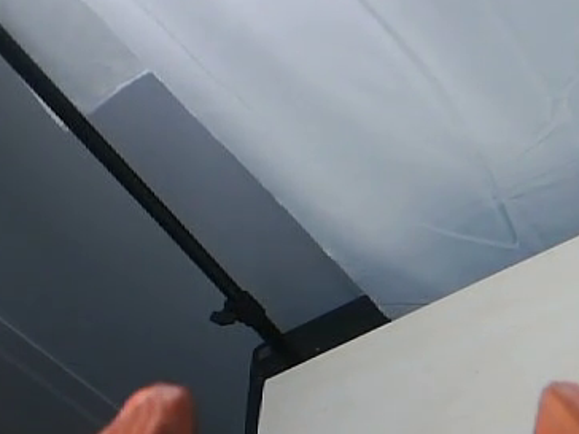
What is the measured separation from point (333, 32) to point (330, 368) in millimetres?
350

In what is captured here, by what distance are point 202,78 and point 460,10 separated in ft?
0.830

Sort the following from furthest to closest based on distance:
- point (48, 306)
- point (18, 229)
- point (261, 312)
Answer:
point (48, 306) → point (18, 229) → point (261, 312)

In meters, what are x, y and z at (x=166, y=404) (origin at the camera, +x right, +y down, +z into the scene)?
(-0.017, 0.026, 0.109)

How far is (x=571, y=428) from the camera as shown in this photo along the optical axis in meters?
0.097

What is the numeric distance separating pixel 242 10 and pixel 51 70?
0.727 feet

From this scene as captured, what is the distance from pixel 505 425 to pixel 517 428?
0.043 ft

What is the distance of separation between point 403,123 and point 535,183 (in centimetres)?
15.7

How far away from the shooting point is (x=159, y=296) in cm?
113.0

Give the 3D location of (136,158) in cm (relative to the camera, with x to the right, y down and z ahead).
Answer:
(-16.0, -6.1, 84.1)

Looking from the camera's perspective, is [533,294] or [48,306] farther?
[48,306]

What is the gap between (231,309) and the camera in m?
0.918

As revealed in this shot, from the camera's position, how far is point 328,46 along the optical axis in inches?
28.61

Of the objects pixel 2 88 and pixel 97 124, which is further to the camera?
pixel 2 88

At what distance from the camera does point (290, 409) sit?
0.826m

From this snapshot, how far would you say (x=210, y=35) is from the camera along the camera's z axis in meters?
0.740

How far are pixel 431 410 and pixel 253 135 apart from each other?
0.323 m

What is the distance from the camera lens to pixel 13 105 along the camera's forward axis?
0.944 meters

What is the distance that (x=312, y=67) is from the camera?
742 millimetres

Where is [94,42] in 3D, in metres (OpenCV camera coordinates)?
(-0.189, -0.170, 0.792)

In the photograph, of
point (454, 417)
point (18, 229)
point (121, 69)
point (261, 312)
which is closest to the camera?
point (454, 417)

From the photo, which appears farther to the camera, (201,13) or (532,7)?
(201,13)

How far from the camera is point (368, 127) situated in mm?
777
